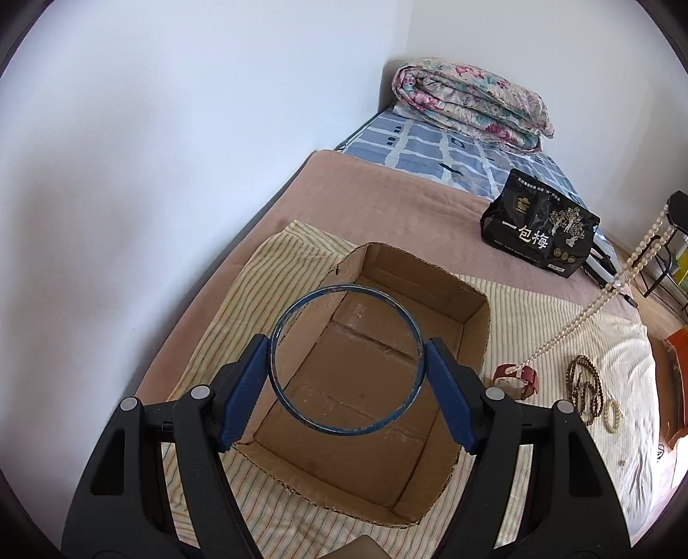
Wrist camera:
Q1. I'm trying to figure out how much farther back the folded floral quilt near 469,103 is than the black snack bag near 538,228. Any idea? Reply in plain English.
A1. Something like 44.9 cm.

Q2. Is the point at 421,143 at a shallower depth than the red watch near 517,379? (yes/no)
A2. No

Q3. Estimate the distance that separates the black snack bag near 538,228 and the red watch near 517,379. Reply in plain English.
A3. They're about 30.6 cm apart.

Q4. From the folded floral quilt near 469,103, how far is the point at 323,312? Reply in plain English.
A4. That's roughly 108.8 cm.

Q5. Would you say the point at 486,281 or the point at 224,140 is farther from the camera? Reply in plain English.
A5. It would be the point at 486,281.

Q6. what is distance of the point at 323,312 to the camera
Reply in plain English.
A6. Maybe 28.3 cm.

